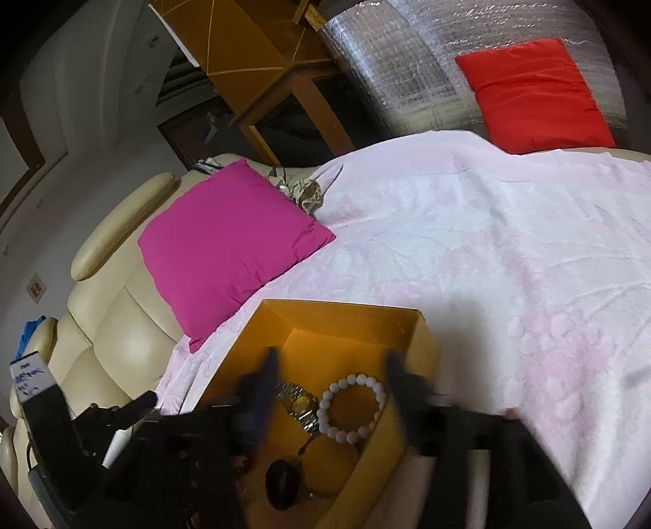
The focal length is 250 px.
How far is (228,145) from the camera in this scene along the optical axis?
3.530 m

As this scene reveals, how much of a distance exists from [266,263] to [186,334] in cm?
24.2

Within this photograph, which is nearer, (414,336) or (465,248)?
(414,336)

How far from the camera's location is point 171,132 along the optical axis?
304.8cm

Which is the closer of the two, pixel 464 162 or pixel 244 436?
pixel 244 436

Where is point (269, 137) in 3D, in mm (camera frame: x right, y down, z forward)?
(-246, -618, 888)

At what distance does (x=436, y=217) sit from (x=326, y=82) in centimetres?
72.6

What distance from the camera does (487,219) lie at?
272mm

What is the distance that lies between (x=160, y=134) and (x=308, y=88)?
13.381 ft

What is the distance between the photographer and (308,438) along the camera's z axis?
19.3 cm

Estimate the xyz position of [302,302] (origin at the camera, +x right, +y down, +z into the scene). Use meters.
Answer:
(-0.026, 0.016, 0.244)

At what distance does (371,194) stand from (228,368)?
426 mm

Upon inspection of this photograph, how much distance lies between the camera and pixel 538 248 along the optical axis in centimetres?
19.4

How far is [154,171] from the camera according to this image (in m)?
3.023

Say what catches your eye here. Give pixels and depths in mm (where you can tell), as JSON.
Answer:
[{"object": "white bracelet", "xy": [352, 408]}, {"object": "wooden table", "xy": [260, 61]}, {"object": "box", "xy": [337, 313], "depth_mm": 219}]

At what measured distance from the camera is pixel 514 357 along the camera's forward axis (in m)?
0.148

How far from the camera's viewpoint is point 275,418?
0.231 m

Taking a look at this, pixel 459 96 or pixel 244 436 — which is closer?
pixel 244 436
